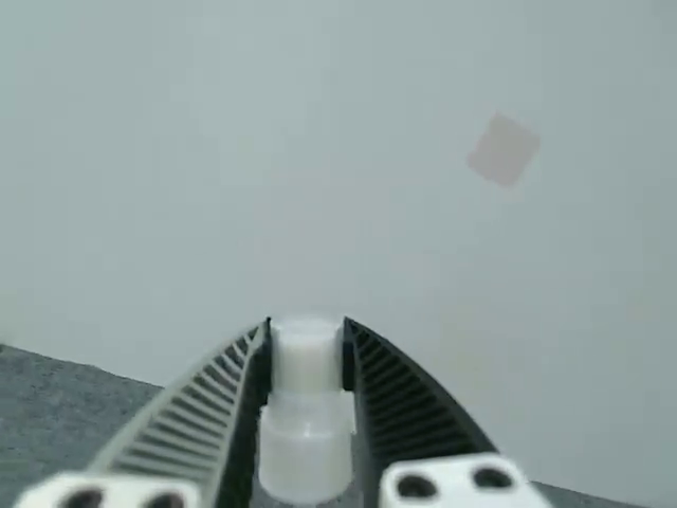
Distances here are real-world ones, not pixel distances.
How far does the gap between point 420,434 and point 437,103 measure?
16.59 inches

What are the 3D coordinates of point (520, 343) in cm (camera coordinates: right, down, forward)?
(21.4, 10.2, 55.7)

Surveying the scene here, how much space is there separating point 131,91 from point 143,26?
0.06 meters

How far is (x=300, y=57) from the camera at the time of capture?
433 millimetres

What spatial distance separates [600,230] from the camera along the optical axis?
522mm

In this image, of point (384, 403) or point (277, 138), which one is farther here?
point (277, 138)

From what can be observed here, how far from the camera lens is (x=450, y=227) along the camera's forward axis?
500mm

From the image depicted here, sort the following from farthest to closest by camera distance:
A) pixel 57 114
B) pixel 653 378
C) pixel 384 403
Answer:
pixel 653 378
pixel 57 114
pixel 384 403

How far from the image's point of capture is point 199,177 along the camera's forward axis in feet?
1.47

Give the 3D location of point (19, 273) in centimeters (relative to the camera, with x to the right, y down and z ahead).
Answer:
(-29.3, 1.7, 44.3)

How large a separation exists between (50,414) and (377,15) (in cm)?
46.6

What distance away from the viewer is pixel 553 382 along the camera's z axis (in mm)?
582

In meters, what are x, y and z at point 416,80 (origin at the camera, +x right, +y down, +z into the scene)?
(0.074, -0.164, 0.449)

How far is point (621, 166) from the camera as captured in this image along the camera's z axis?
502mm

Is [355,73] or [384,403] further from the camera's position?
[355,73]

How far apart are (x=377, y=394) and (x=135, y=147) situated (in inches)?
15.88

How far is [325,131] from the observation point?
1.490ft

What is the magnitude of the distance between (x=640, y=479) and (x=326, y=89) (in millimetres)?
671

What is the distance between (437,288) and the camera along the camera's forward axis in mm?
519

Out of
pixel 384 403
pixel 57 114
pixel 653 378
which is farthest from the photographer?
pixel 653 378

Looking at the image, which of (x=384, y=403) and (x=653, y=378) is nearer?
(x=384, y=403)

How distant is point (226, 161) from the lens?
447mm

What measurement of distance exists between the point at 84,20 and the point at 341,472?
0.43 metres
